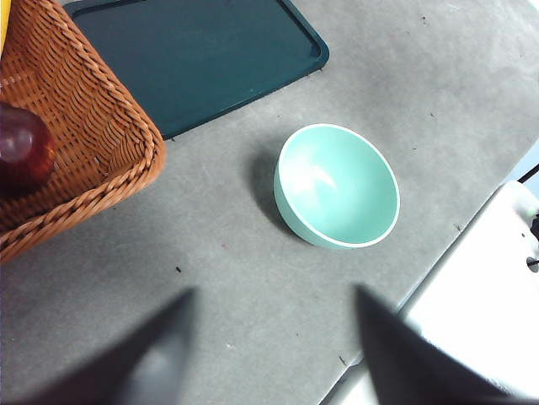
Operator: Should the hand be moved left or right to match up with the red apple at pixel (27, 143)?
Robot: left
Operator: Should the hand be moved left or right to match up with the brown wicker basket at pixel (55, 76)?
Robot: left
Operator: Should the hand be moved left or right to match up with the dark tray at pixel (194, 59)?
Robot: left
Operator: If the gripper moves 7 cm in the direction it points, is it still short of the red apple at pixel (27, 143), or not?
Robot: yes
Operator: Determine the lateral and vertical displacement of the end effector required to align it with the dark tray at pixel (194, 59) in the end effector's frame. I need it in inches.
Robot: left 3.4 in, up 2.8 in
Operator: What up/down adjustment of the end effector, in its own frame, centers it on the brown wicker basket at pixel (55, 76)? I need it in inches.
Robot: up 2.3 in
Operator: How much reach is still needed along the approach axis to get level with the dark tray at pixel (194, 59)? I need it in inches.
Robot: 12.6 in
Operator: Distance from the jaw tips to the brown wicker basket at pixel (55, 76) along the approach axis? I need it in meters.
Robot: 0.216 m
